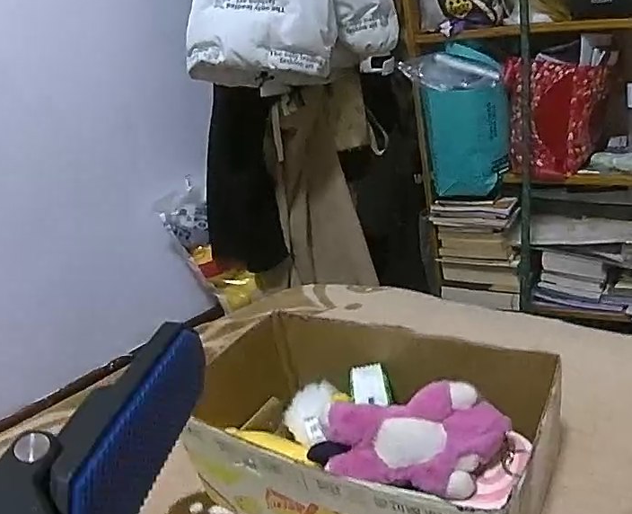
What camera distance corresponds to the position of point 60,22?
45.29 inches

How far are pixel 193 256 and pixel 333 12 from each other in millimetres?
699

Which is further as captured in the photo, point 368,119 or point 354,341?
point 368,119

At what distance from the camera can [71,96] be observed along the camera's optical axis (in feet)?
3.984

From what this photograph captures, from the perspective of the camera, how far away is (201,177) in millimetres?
1495

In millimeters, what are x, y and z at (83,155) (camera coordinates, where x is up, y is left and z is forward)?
(222, 580, 1266)

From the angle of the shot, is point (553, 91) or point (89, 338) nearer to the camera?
point (553, 91)

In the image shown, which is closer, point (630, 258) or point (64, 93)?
point (630, 258)

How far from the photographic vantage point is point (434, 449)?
323mm

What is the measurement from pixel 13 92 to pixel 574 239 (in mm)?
1318

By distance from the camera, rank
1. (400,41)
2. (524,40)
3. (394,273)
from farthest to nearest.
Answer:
1. (394,273)
2. (400,41)
3. (524,40)

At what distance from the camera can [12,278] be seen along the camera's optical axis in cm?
118.2

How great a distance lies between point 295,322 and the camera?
47.2cm

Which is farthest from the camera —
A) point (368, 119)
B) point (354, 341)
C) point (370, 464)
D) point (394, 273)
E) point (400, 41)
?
point (394, 273)

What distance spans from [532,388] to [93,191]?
1.194 m

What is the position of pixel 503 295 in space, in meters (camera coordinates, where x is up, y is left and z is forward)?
(-0.096, -0.433, 1.248)

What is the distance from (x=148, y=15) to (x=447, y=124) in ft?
2.710

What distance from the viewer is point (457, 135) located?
1.128 metres

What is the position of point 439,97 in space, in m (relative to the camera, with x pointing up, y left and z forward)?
(0.333, -0.255, 1.103)

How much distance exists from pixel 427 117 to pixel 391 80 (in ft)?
0.890

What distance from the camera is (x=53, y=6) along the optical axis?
3.699 ft

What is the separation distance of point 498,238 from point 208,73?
2.362 ft

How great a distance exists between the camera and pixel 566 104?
3.280 ft
